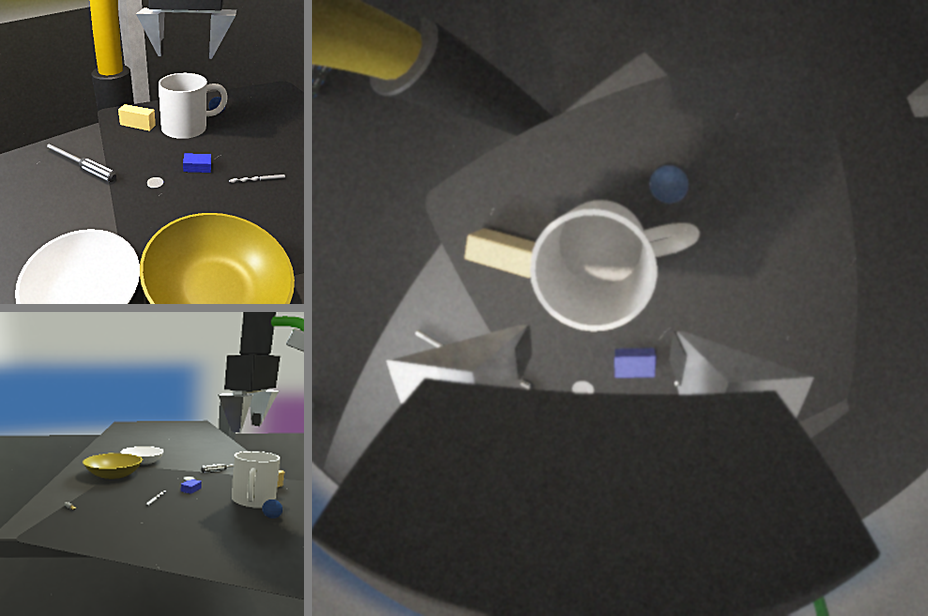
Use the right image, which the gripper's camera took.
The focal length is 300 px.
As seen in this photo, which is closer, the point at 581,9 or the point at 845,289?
the point at 845,289

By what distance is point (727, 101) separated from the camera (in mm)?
200

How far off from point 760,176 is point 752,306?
0.411 feet

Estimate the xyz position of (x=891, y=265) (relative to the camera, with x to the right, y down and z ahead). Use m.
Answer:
(1.208, -0.183, 0.927)

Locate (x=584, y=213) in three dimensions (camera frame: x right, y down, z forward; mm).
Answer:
(-20, -54, 164)

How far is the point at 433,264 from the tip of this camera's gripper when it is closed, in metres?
0.225

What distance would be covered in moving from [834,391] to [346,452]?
997 mm

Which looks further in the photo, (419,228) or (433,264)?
(419,228)

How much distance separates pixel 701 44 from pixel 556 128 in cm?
85.4

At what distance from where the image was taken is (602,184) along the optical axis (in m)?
0.233

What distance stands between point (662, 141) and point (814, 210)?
6.36 inches

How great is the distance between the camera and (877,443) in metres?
1.452

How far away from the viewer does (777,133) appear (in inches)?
8.25

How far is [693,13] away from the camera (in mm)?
592

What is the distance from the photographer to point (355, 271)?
93.9cm

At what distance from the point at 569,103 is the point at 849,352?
0.911 metres

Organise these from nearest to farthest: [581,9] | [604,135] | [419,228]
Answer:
[604,135]
[581,9]
[419,228]

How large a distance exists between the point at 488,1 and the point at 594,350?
1.176 metres

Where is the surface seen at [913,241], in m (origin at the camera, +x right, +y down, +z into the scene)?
(1.355, -0.300, 0.874)

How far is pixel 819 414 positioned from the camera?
34.8 centimetres

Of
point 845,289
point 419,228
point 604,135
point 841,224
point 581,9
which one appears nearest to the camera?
point 604,135

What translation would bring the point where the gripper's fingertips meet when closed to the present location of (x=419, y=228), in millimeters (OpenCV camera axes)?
(-715, -310, 738)

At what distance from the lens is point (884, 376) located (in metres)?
1.181

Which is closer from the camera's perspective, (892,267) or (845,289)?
(845,289)

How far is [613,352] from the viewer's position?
0.983 feet

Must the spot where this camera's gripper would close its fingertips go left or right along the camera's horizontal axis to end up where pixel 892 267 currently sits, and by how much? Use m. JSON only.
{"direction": "right", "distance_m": 1.230}
